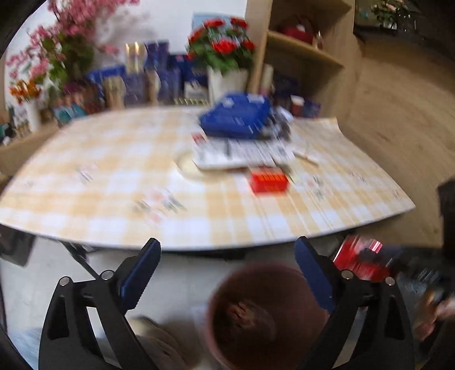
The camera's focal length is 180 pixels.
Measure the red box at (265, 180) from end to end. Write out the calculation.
Actual span ≈ 6.2 cm
Edges: (249, 181), (288, 179)
Span in pixels = √((288 - 249)² + (181 - 179)²) = 39 px
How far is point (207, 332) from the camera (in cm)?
21.8
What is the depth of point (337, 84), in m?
0.604
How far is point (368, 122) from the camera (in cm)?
57.3
